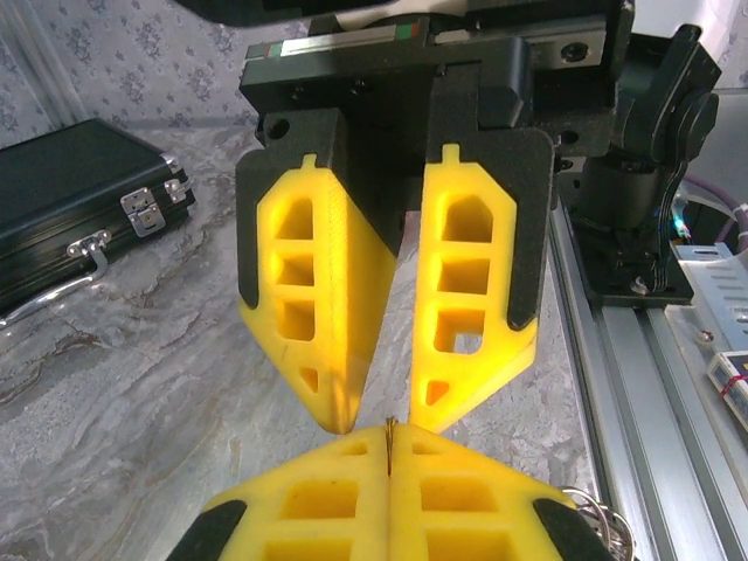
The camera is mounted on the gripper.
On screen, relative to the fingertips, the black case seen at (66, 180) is higher.
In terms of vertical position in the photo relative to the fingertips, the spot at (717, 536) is further down.
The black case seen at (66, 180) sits 17.0 inches from the gripper's fingertips.
